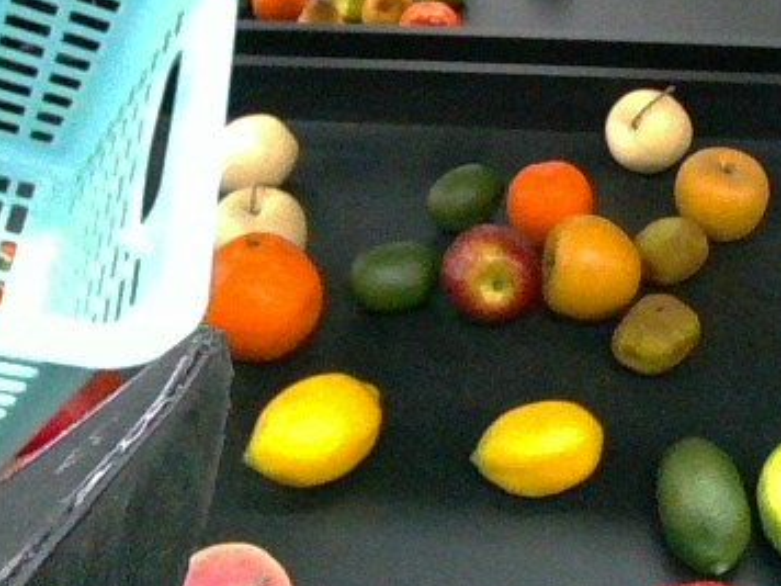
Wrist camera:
**Hey, how wide's the lemon (cm)? Leave out the unit.**
6.1

**how long the lemon in real life
Measure in cm. Leave out the unit.**
8.5

